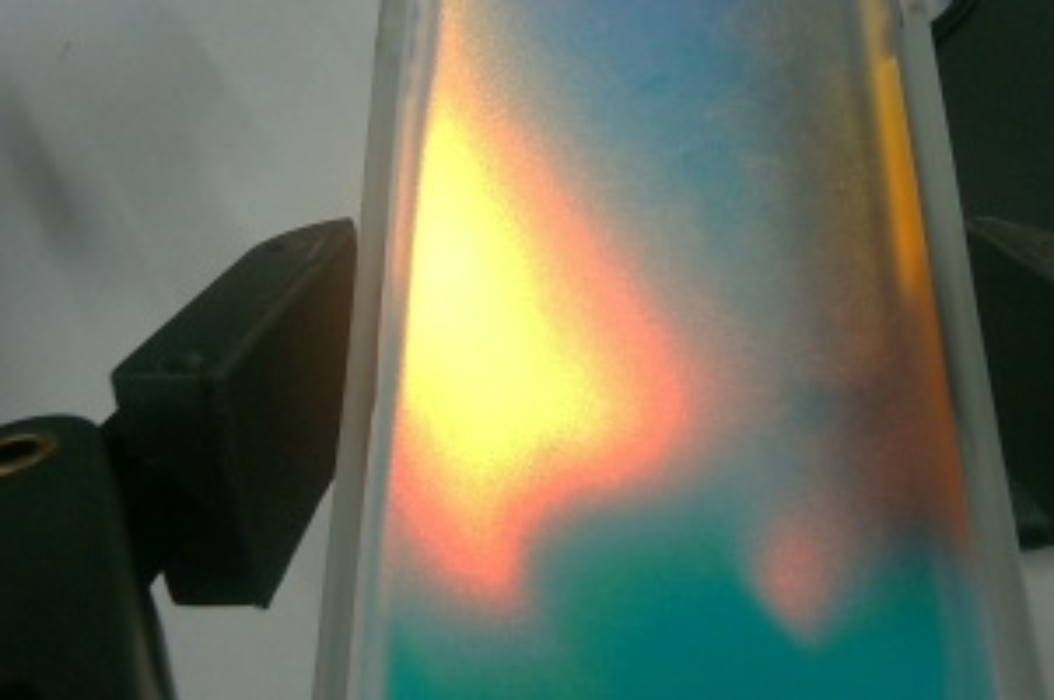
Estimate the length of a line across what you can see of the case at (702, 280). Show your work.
Actual size ~ 7.2 cm
Endpoints: (362, 280), (971, 280)
Size in the image = 971 - 362 = 609 px
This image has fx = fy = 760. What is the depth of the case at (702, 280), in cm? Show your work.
Depth = focal length * actual size / size in the image = 760 * 7.2 / 609 = 9.0 cm
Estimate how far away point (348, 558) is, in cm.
8.3
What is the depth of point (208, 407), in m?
0.067
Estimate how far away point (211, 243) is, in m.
0.244
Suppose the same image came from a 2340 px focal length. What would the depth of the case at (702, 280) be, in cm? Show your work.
Depth = focal length * actual size / size in the image = 2340 * 7.2 / 609 = 27.7 cm
